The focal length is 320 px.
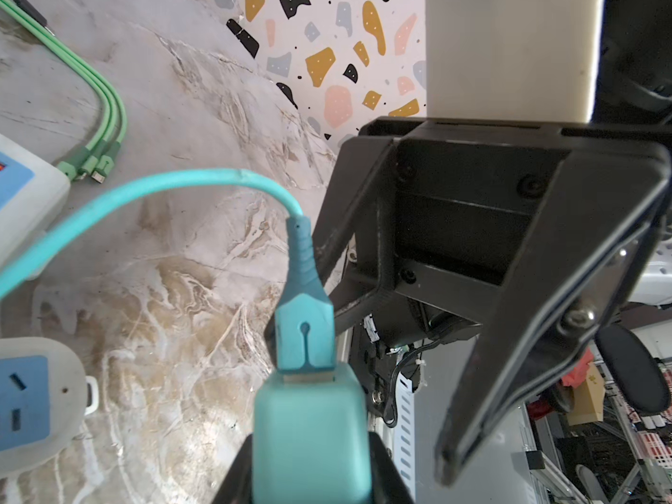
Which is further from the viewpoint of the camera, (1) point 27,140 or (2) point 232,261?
(2) point 232,261

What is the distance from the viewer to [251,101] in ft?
1.34

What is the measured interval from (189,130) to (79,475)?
0.868ft

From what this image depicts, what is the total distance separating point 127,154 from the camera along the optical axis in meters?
0.24

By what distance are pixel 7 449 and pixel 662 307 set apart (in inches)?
21.76

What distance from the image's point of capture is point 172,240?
239 millimetres

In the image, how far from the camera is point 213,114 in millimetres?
341

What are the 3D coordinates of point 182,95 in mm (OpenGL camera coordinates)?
(-153, 145, -316)

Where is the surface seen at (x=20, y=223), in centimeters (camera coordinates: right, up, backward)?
(-15.4, 1.3, -14.7)

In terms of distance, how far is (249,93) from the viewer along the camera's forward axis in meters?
0.41

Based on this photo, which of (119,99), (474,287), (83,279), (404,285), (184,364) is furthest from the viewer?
(119,99)

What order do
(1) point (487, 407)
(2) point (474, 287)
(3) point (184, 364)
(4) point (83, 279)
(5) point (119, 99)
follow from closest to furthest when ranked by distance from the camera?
(1) point (487, 407), (2) point (474, 287), (4) point (83, 279), (3) point (184, 364), (5) point (119, 99)

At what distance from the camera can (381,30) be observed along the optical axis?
0.50 meters

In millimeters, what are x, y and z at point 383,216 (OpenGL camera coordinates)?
(18, 12, -125)

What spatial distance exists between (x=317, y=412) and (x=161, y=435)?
16.4 centimetres

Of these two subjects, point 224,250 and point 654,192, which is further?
point 224,250

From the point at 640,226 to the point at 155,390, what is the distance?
0.23 meters

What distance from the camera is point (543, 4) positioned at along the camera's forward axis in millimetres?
87

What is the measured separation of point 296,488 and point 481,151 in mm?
100

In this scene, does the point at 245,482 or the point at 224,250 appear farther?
the point at 224,250

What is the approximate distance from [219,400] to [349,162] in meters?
0.18

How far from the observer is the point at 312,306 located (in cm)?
8.0

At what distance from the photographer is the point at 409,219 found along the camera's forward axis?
0.438ft
